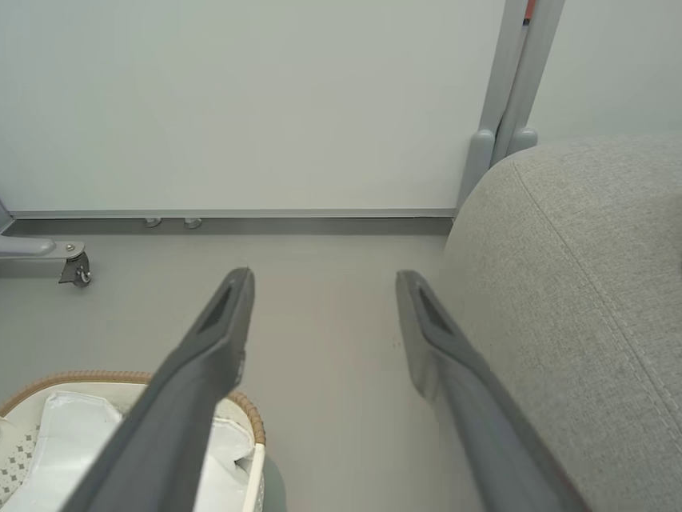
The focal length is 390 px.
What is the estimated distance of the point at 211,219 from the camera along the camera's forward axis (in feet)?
2.873

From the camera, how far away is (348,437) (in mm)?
521

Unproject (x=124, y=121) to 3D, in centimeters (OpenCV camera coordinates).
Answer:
(-37.5, -23.4, 64.4)

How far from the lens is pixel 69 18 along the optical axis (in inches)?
21.12

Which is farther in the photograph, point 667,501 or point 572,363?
point 572,363

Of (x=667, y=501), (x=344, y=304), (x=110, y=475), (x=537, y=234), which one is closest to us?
(x=110, y=475)

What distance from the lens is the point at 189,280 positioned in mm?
732

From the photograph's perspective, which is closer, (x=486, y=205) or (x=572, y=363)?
(x=572, y=363)

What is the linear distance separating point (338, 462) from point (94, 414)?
0.297 meters

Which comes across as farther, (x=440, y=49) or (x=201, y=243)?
(x=201, y=243)

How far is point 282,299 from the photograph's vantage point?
0.699 m

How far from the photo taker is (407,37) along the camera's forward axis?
1.880 ft

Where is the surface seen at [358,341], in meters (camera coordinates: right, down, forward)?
(0.027, 0.136, 0.634)

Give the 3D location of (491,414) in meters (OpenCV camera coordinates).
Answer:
(0.026, 0.027, 0.070)

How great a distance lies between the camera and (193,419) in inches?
2.77

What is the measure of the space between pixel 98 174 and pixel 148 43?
0.930 ft

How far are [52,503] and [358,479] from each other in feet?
1.126

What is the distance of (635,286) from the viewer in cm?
26.1

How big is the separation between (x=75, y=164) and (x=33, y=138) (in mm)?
82

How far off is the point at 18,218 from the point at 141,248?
0.908 ft

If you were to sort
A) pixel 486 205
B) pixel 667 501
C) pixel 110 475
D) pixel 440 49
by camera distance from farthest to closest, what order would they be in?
pixel 440 49 > pixel 486 205 > pixel 667 501 > pixel 110 475

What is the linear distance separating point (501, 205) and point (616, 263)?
0.411 feet

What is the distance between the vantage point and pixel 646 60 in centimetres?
59.9
